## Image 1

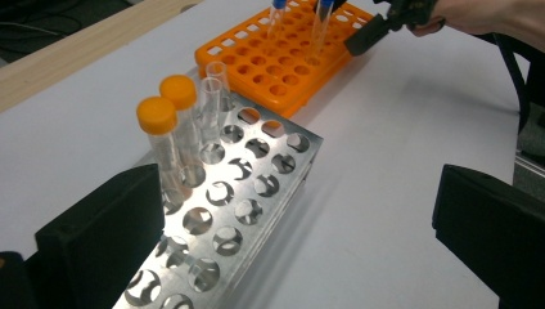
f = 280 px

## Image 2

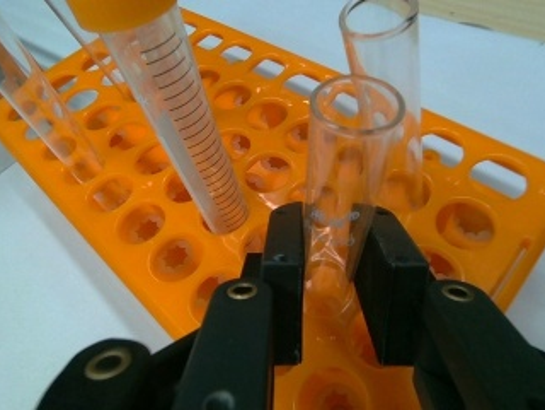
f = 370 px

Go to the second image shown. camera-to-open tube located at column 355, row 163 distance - 0.06 m
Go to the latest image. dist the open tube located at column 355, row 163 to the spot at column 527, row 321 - 0.13 m
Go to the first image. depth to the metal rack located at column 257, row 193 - 0.19 m
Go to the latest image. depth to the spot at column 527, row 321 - 0.14 m
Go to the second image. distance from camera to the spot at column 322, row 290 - 0.09 m
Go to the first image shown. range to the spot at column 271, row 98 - 0.28 m
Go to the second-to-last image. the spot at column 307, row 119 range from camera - 0.34 m
